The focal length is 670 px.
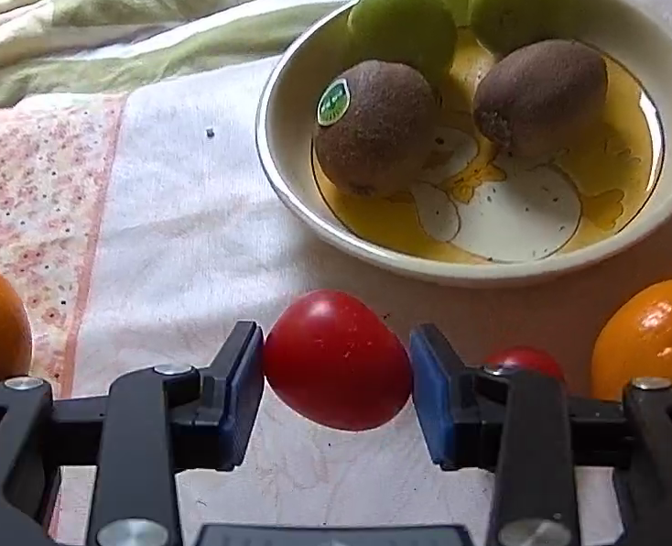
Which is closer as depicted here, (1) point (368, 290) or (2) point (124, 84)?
(1) point (368, 290)

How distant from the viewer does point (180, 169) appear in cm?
33.7

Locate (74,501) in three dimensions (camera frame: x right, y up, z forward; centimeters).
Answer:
(-8.9, -8.2, 21.6)

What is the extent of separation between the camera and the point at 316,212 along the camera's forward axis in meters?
0.26

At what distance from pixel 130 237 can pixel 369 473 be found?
0.16 metres

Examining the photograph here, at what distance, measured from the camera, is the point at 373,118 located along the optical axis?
0.867ft

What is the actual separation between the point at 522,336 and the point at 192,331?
5.12 inches

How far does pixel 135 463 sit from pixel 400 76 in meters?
0.23

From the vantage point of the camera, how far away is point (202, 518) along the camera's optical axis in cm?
22.7

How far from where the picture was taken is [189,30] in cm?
73.7

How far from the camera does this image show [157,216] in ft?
1.05

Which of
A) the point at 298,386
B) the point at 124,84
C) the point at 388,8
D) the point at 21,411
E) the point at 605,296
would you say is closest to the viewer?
the point at 21,411

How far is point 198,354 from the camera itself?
268 mm

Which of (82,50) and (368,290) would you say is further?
(82,50)

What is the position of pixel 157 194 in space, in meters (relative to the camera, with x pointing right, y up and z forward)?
(-0.088, 0.038, 0.329)

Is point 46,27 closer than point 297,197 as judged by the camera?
No

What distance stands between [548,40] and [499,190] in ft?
0.23

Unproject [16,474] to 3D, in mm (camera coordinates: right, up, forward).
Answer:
(-37, -24, 71)

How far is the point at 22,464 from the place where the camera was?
74mm

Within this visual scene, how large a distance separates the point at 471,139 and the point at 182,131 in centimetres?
15.3

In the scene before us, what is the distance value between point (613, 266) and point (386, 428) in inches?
4.28

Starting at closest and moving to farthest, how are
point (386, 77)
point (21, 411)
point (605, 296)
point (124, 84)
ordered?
point (21, 411)
point (605, 296)
point (386, 77)
point (124, 84)

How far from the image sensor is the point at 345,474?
22.9 centimetres
